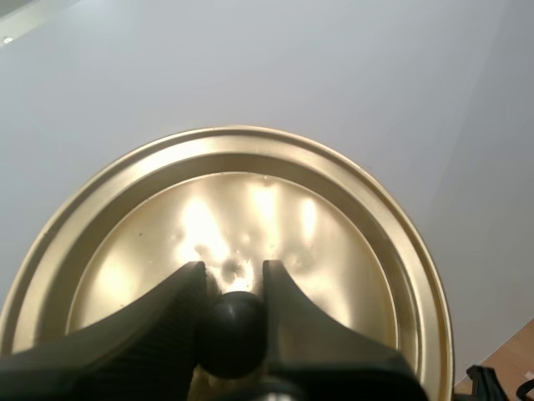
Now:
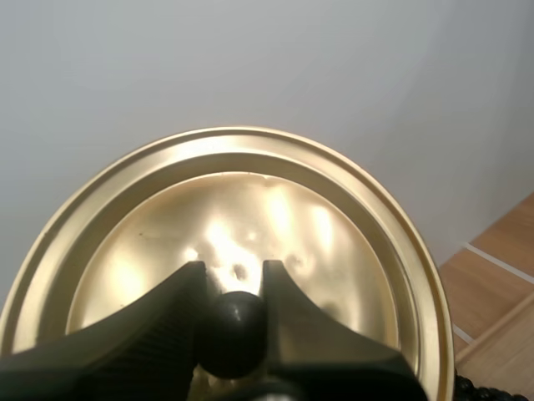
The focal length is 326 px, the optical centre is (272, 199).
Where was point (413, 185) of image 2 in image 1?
[476, 236]
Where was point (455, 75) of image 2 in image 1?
[500, 127]
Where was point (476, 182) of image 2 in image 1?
out of view
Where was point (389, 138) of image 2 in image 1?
[440, 194]
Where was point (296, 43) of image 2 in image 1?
[340, 127]
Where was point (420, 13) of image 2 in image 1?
[451, 82]
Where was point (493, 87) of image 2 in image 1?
out of view
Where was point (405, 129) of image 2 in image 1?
[456, 184]
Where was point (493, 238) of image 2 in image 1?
out of view
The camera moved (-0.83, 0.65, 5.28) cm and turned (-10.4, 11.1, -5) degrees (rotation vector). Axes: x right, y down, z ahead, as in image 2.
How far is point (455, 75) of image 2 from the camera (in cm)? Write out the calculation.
Same point in image 1: (500, 127)
Lens distortion: small
Corrected for the turn = (500, 127) rotated by (10.4, -11.1, 5) degrees = (432, 90)
Shift in x = 432 - 455 = -23 px
Pixels from centre = 432 - 272 = 160 px
Depth = (focal length · move right - pixels from centre · move ahead) / shift = (326 · (-0.83) - 160 · 5.28) / (-23) = (-270.58 - 844.8) / (-23) = -1115.38 / (-23) = 48.5 cm
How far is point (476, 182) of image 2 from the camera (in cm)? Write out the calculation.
Same point in image 1: out of view, so can't triangulate
Depth by eye ≈ 61.3 cm
